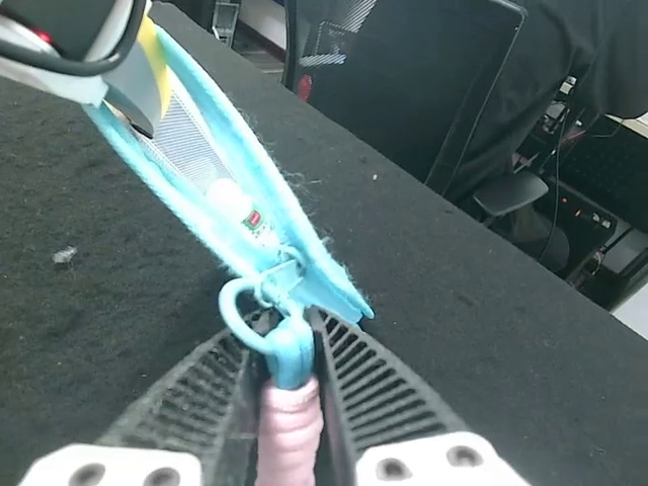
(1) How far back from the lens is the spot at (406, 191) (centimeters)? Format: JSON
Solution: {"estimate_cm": 45.3}
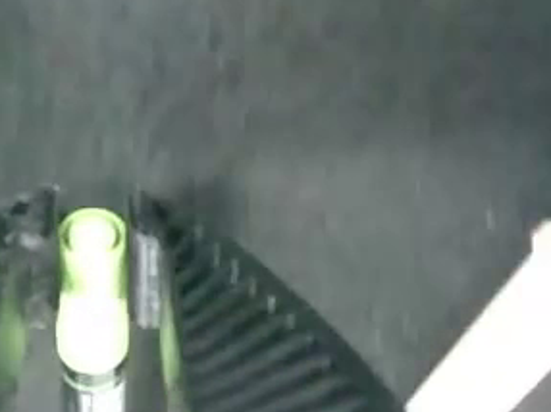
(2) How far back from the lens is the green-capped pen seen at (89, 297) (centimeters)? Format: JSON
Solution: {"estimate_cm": 12.7}
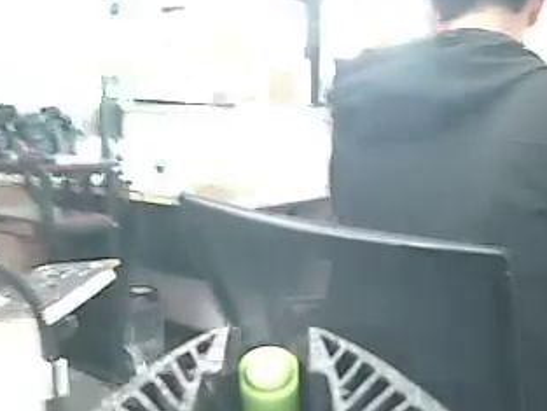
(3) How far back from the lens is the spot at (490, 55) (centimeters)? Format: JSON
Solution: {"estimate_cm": 84.1}
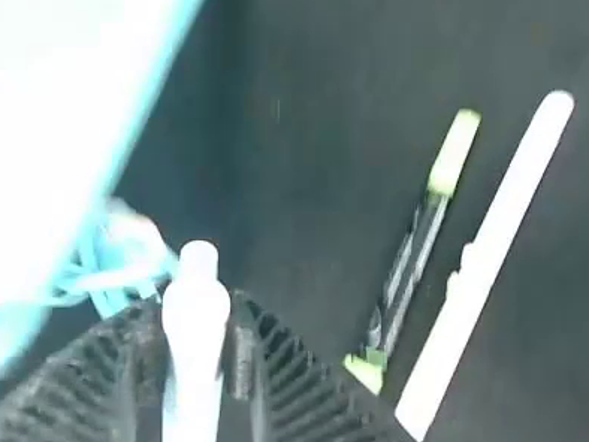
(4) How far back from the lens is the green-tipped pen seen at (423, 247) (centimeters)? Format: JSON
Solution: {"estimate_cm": 27.4}
